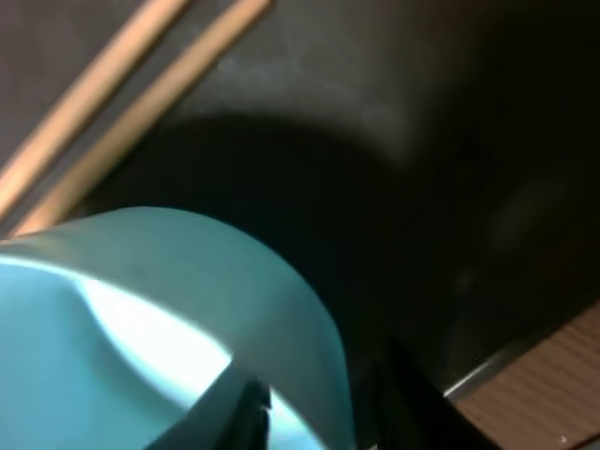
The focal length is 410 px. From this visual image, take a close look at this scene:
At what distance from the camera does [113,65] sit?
0.097 metres

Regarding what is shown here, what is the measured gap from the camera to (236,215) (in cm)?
10.9

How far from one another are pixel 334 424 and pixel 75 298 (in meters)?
0.094

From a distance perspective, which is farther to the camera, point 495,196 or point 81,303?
point 81,303

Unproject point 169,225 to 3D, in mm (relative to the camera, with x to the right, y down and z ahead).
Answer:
(-31, 0, 98)

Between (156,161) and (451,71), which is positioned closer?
(451,71)

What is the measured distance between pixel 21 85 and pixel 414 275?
11.4 cm

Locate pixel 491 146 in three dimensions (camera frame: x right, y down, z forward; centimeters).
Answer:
(4.1, -1.7, 8.6)

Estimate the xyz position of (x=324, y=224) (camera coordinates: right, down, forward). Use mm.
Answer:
(6, 0, 104)

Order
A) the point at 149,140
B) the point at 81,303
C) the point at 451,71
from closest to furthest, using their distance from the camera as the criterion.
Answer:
the point at 451,71, the point at 149,140, the point at 81,303

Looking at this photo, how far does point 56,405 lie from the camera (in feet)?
0.408

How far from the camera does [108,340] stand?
140 mm

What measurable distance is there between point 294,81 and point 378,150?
0.024m

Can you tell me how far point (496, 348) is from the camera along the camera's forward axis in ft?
0.355

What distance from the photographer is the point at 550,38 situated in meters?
0.074

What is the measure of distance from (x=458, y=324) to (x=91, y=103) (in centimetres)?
11.1

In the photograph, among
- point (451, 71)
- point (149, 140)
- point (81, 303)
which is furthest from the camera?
point (81, 303)

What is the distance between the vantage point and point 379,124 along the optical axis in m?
0.089

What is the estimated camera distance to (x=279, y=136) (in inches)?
3.79

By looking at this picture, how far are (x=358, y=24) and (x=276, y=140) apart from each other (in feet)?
0.102

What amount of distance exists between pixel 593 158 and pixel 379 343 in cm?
7.1

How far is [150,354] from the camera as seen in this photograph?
13.9 cm

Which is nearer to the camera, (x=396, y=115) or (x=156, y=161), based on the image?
(x=396, y=115)
